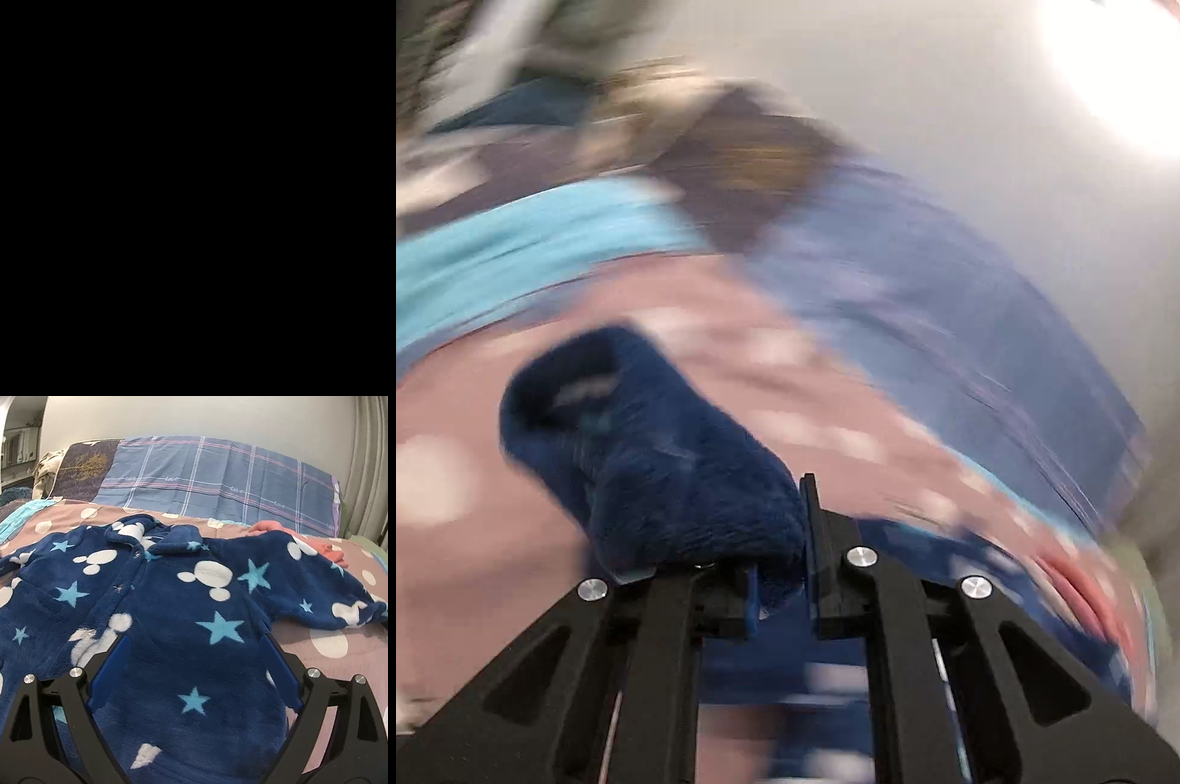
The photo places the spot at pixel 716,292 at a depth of 0.515 metres.
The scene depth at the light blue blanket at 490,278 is 0.281 metres.
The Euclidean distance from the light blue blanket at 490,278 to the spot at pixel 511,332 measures 0.079 metres.
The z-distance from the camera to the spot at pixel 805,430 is 0.445 metres.
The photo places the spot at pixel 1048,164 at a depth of 0.815 metres.
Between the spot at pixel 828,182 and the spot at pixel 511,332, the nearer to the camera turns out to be the spot at pixel 511,332.
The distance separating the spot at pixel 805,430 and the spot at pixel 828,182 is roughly 0.782 metres.
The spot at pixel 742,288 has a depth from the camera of 0.561 metres.
